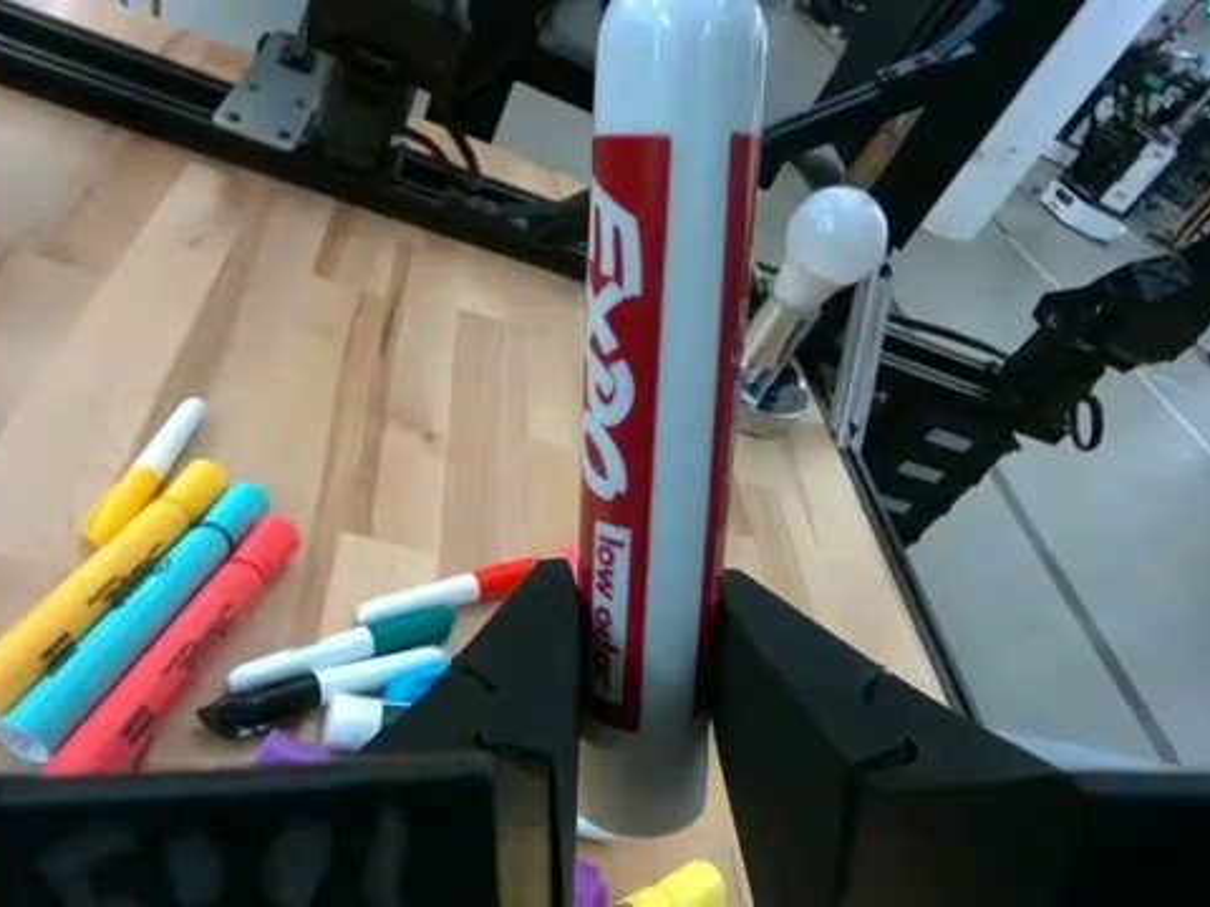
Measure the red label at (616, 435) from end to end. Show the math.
Physical size ≈ 6.3 cm
Edges: (601, 720), (633, 136)
Size in the image = √((633 − 601)² + (720 − 136)²) = 585 px
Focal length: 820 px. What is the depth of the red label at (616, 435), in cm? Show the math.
Depth = focal length × physical size ÷ size in the image = 820 × 6.3 ÷ 585 = 8.8 cm
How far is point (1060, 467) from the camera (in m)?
2.781
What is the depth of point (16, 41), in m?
0.481
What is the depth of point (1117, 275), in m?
0.649
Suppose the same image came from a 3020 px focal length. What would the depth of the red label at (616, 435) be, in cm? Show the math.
Depth = focal length × physical size ÷ size in the image = 3020 × 6.3 ÷ 585 = 32.5 cm
